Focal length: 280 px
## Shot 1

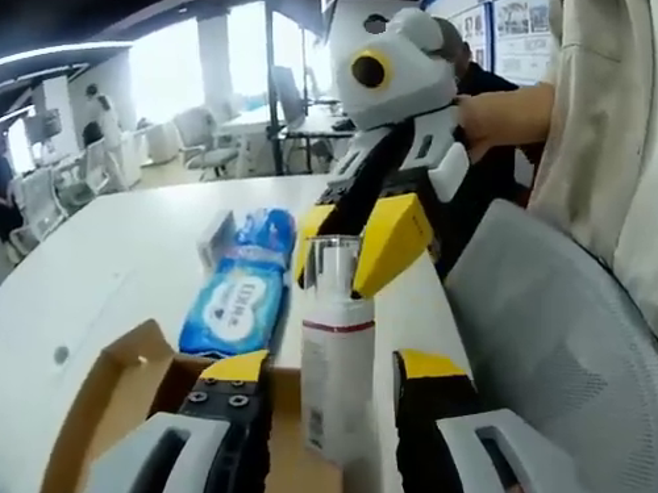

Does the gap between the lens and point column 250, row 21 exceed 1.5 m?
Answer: Yes.
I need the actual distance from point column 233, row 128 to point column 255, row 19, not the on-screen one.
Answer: 3.16 m.
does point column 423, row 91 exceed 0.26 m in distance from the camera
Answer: No.
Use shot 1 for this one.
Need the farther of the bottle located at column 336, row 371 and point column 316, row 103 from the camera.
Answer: Point column 316, row 103.
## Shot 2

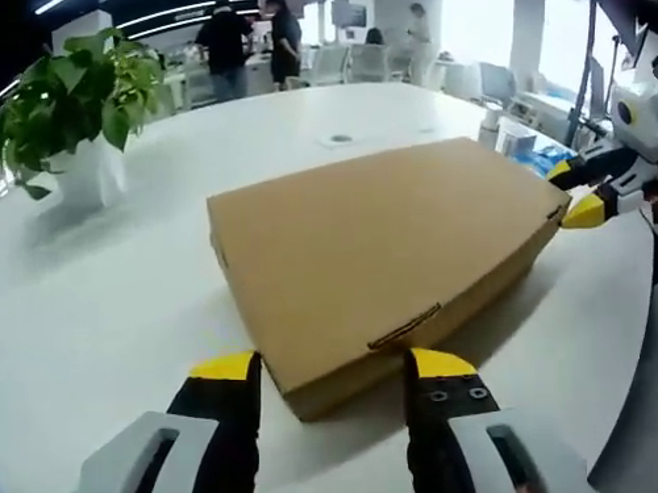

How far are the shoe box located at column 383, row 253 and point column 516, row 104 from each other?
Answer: 3.23 m.
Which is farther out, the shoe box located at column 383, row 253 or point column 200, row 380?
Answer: The shoe box located at column 383, row 253.
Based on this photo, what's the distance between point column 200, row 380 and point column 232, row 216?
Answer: 0.11 m.
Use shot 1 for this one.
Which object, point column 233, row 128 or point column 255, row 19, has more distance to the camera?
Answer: Point column 255, row 19.
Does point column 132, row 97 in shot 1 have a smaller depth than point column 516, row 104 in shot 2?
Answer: No.
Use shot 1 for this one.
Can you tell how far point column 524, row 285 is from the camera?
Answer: 0.27 m.
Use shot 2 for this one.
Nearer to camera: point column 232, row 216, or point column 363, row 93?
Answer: Point column 232, row 216.
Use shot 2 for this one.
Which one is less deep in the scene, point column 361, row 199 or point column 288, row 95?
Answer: Point column 361, row 199.
